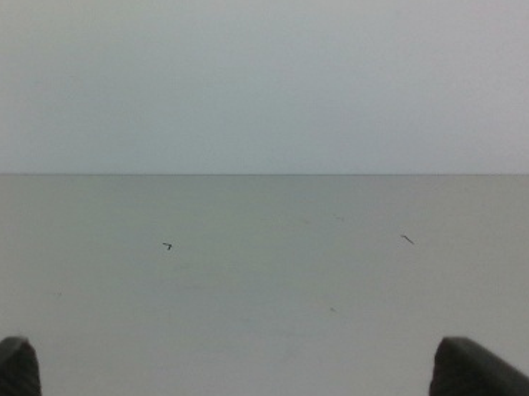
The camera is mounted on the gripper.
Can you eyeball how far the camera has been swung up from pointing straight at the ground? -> 59 deg
